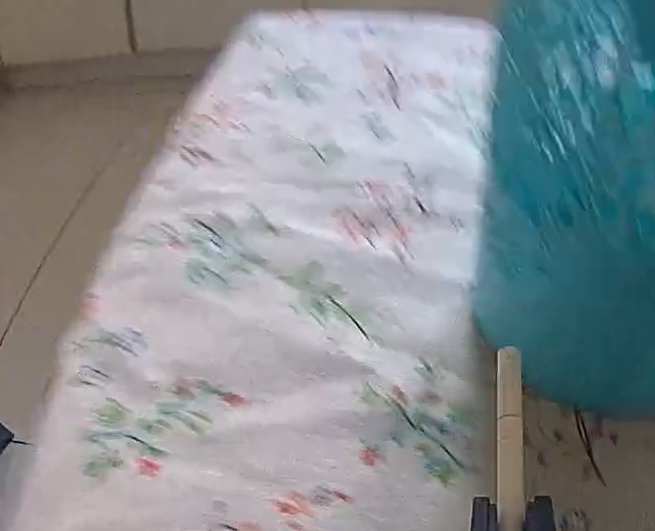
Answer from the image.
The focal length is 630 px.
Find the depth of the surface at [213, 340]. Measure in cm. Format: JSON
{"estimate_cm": 21.4}

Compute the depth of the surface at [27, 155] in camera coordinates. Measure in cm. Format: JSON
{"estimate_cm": 113.3}

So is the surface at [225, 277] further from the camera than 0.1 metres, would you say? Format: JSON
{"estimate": true}

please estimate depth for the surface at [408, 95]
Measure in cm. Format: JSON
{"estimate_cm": 32.9}

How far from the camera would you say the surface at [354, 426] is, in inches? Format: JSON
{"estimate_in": 7.4}

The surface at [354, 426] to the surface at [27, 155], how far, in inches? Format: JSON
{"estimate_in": 45.8}

